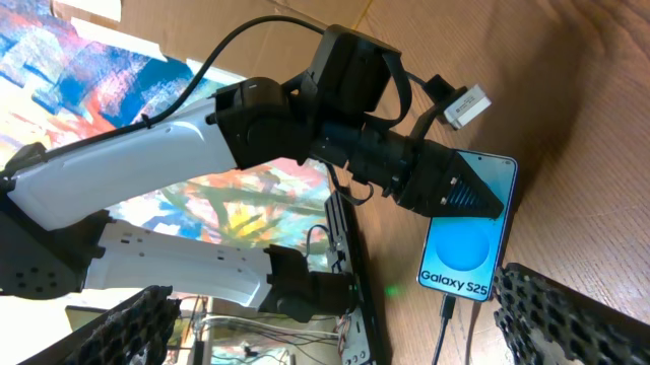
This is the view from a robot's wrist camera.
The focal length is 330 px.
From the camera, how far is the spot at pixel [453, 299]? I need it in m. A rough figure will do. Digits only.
0.35
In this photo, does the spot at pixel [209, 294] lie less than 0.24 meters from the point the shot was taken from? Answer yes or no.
no
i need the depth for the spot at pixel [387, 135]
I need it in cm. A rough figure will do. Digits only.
31
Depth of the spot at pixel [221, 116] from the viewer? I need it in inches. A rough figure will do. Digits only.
11
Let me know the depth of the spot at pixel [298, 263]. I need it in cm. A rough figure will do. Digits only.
46
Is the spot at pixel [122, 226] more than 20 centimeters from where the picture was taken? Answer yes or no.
yes
